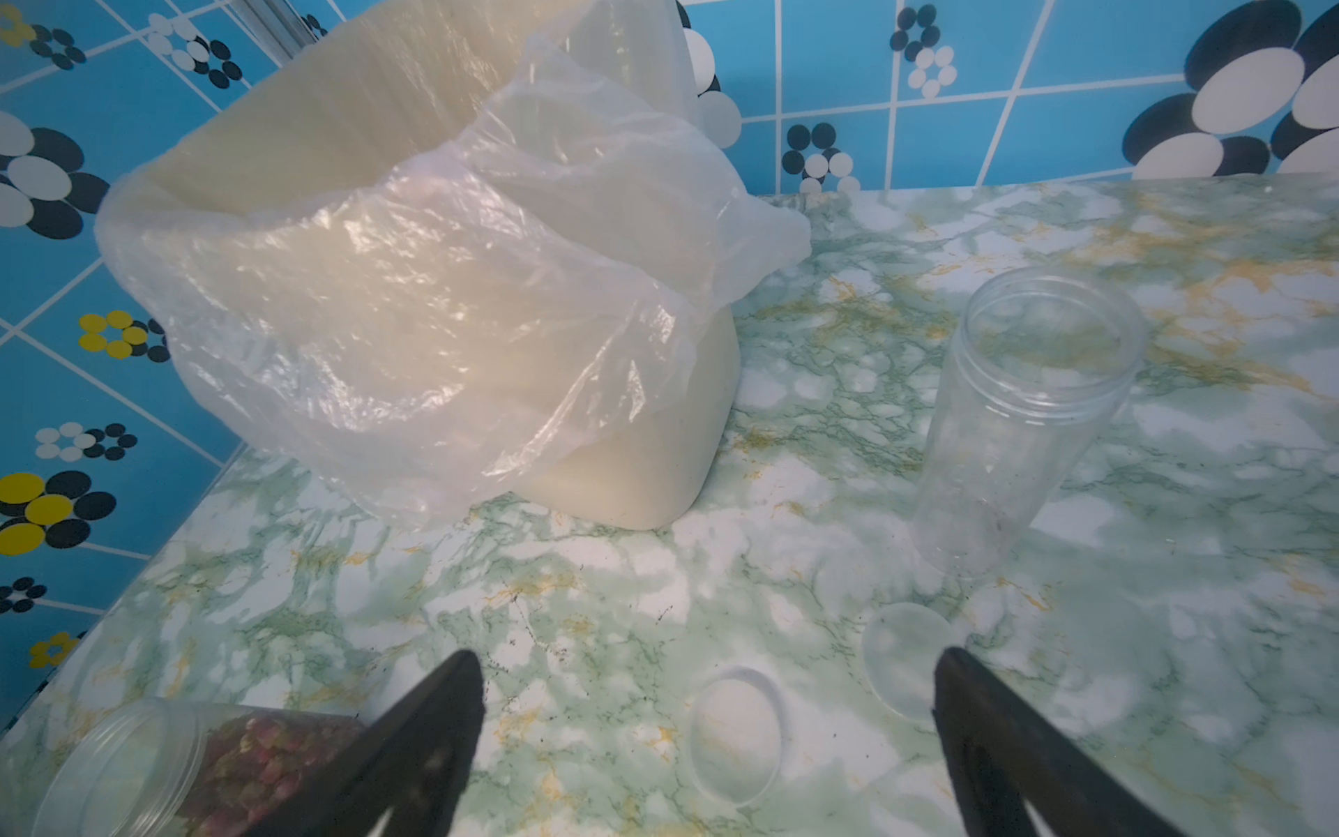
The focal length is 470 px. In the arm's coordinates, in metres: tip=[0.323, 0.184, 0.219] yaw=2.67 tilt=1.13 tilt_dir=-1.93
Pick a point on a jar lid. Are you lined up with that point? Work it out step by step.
Jar lid: at (155, 759)
Where the gripper would land if lowered straight down: (787, 748)
Gap right in the image: about -0.281 m
Gap up in the image: about -0.008 m
Image right, in the arm's axes = (cos(yaw), sin(yaw)) = (cos(2.67), sin(2.67)) = (-0.891, 0.454)
Image up, in the arm's axes = (-sin(yaw), cos(yaw)) = (-0.454, -0.891)
Move = gap right * image right + gap up * image up = -0.281 * (-0.891, 0.454) + (-0.008) * (-0.454, -0.891) = (0.254, -0.120) m
Goal = tip + move = (0.323, 0.184) + (0.254, -0.120) = (0.577, 0.064) m
Distance to move = sqrt(0.254^2 + (-0.120)^2) = 0.281 m
Lined up (within 0.02 m)? 0.281 >= 0.02, so no
